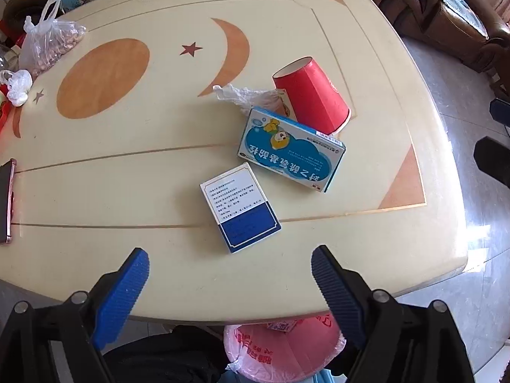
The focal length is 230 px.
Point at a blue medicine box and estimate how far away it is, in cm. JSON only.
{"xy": [292, 149], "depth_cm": 24.8}
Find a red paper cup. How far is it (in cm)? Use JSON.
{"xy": [319, 106], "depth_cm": 23.1}
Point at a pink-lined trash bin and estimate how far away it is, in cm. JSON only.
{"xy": [266, 356], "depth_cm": 47.7}
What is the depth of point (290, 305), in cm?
24.6
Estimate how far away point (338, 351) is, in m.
0.380
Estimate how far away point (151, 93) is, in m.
0.324
